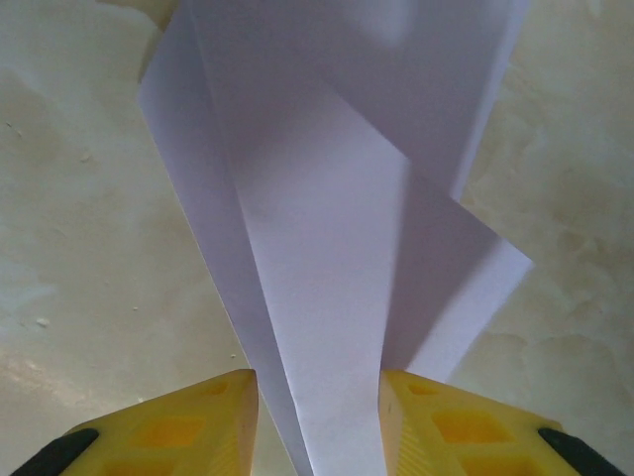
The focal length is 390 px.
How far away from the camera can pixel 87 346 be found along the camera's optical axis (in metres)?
0.102

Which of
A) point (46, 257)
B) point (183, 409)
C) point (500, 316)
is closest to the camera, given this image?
point (183, 409)

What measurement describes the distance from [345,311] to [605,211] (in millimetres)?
97

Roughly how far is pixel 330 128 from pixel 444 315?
6.7cm

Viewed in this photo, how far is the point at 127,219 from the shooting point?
0.104m

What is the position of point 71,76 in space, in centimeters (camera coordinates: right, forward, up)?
(-6.5, 10.2, 4.4)

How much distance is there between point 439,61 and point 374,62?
0.069 feet

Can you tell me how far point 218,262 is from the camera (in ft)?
0.360

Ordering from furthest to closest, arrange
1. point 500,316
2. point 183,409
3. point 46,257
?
point 500,316
point 46,257
point 183,409

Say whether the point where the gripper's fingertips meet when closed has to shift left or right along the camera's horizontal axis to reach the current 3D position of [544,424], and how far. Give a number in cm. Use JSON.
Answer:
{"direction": "right", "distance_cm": 3.8}

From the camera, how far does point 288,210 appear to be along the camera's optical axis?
0.115 meters

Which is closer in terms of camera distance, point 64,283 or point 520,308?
point 64,283

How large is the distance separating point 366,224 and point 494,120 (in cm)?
5.5

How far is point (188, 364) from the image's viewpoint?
10.7 centimetres

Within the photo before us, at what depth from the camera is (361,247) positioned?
0.118m

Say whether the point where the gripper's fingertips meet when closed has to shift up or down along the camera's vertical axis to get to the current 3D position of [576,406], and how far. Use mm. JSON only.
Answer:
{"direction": "down", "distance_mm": 20}

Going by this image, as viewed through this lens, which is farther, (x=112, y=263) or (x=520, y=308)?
(x=520, y=308)

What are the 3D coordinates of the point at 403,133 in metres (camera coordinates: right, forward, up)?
(0.027, 0.120, 0.034)

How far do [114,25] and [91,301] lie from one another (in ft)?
0.244

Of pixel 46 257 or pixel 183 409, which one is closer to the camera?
pixel 183 409

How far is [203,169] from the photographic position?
109 millimetres

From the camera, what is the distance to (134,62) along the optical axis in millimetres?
105

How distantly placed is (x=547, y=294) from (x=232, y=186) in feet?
0.350

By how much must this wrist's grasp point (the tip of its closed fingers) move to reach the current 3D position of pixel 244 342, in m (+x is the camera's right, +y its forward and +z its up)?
(-0.021, 0.017, 0.007)

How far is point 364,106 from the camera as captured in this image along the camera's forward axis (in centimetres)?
11.8

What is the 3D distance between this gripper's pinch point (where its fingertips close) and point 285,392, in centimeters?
2.3

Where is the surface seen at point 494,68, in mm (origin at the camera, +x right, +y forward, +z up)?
(57, 125, 56)
